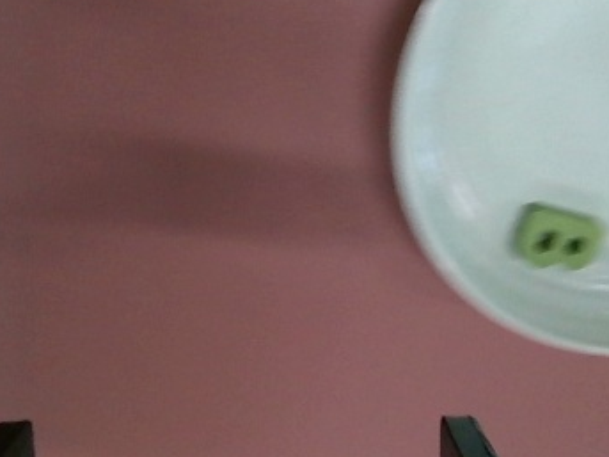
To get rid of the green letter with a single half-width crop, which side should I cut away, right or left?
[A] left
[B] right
B
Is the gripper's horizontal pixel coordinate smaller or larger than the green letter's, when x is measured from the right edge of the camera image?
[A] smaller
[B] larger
B
